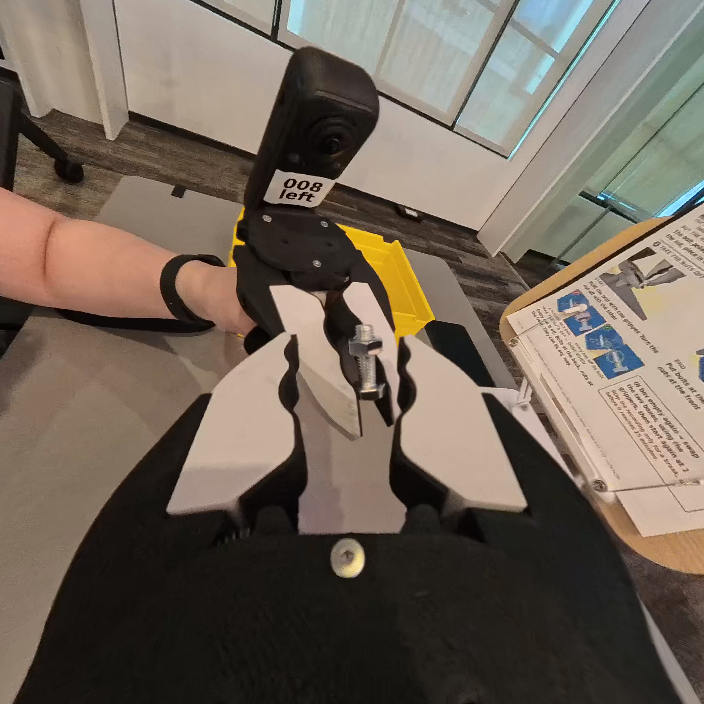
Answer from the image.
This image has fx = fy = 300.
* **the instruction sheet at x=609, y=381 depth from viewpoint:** 33.7 cm
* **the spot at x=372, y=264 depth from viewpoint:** 59.3 cm
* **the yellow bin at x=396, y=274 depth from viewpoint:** 55.2 cm
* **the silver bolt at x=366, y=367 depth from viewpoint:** 14.8 cm
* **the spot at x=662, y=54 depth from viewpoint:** 206.3 cm
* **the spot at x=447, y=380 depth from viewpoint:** 9.9 cm
